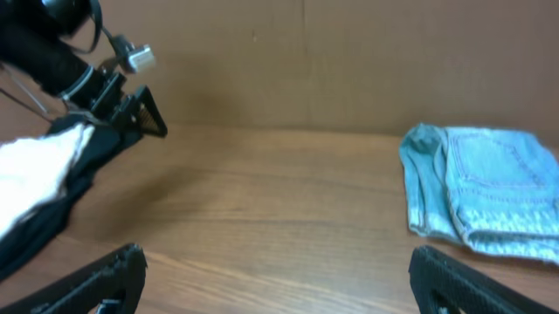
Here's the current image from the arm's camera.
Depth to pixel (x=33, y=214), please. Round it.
Approx. 22 inches

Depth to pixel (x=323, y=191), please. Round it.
Approx. 22 inches

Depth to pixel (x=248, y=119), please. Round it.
Approx. 29 inches

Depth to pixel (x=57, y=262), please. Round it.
Approx. 20 inches

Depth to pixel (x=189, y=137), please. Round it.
Approx. 29 inches

